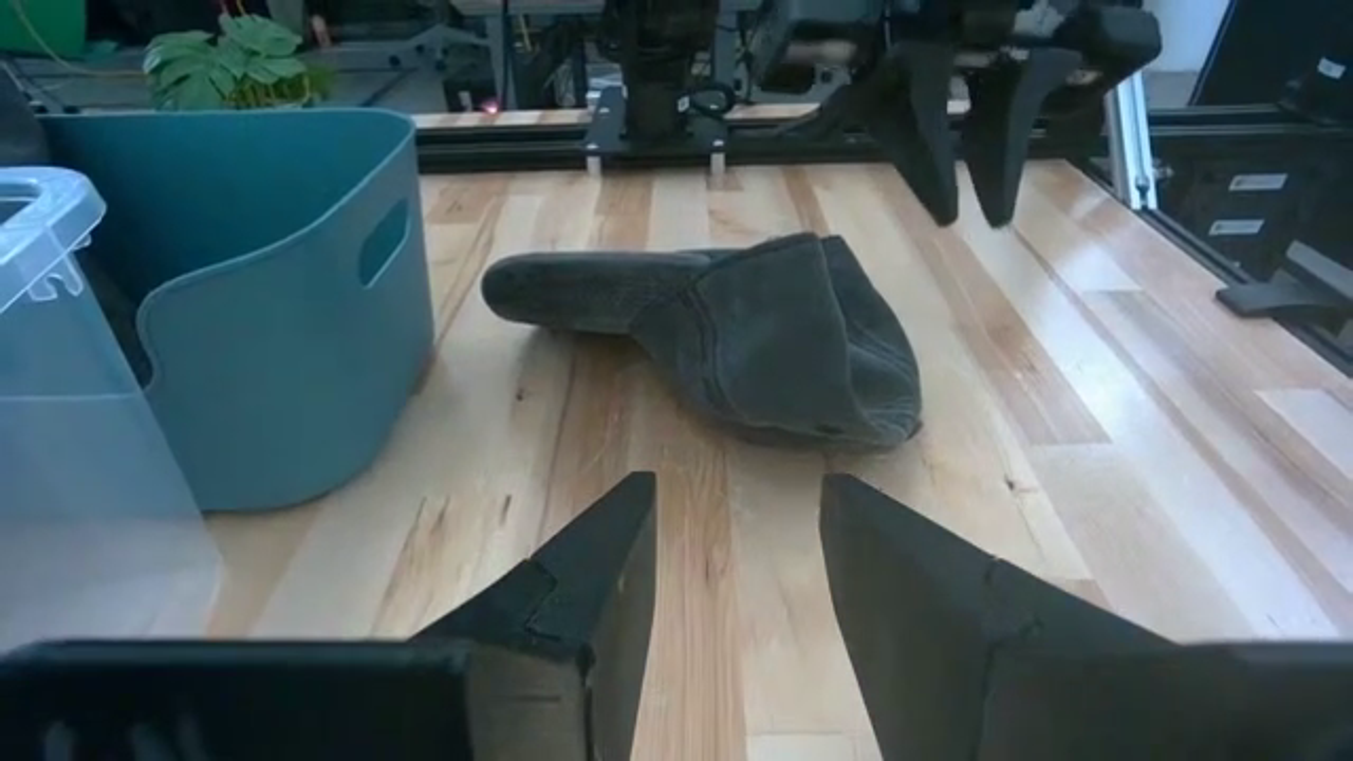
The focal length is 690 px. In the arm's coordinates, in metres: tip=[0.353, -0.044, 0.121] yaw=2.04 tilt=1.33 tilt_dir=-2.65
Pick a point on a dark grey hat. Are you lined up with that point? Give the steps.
Dark grey hat: at (764, 324)
Spot straight below the gripper: below the image
Offset right in the image: about 0.016 m
Offset up in the image: about 0.143 m
Image right, in the arm's axes = (cos(yaw), sin(yaw)) = (cos(2.04), sin(2.04)) = (-0.452, 0.892)
Image up, in the arm's axes = (-sin(yaw), cos(yaw)) = (-0.892, -0.452)
Move = offset right * image right + offset up * image up = 0.016 * (-0.452, 0.892) + 0.143 * (-0.892, -0.452) = (-0.135, -0.050) m
Target = tip + move = (0.353, -0.044) + (-0.135, -0.050) = (0.218, -0.094) m
Distance to move = sqrt((-0.135)^2 + (-0.050)^2) = 0.144 m
Lined up (within 0.02 m)? 0.144 >= 0.02, so no
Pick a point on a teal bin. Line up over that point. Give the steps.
Teal bin: at (256, 261)
Spot straight below the gripper: below the image
Offset right in the image: about -0.149 m
Offset up in the image: about 0.125 m
Image right, in the arm's axes = (cos(yaw), sin(yaw)) = (cos(2.04), sin(2.04)) = (-0.452, 0.892)
Image up, in the arm's axes = (-sin(yaw), cos(yaw)) = (-0.892, -0.452)
Move = offset right * image right + offset up * image up = -0.149 * (-0.452, 0.892) + 0.125 * (-0.892, -0.452) = (-0.044, -0.189) m
Target = tip + move = (0.353, -0.044) + (-0.044, -0.189) = (0.309, -0.233) m
Distance to move = sqrt((-0.044)^2 + (-0.189)^2) = 0.194 m
Lined up already (within 0.02 m)? 0.194 >= 0.02, so no
